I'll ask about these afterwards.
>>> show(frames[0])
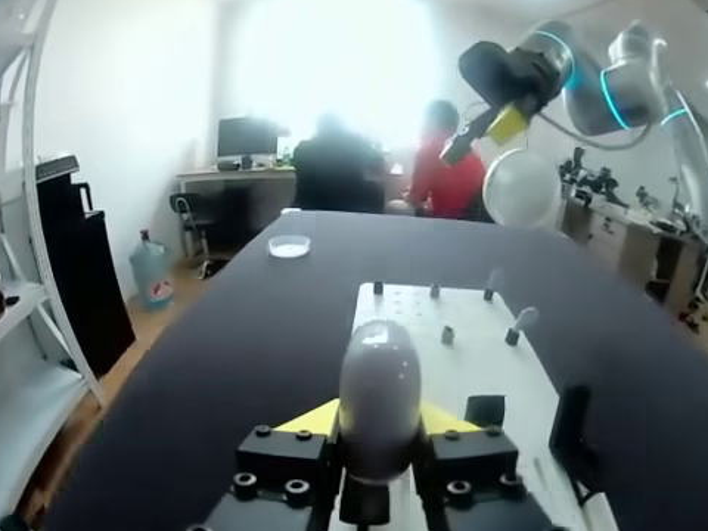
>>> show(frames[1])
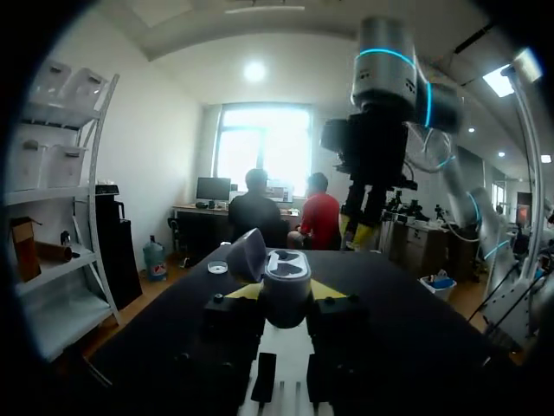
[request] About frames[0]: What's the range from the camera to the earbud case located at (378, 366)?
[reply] 0.078 m
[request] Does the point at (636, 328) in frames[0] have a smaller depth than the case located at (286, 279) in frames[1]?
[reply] no
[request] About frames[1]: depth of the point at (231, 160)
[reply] 2.918 m
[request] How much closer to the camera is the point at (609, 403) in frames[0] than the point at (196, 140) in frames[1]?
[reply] 2.544 m
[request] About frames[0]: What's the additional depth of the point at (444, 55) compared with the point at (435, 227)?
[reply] 1.664 m
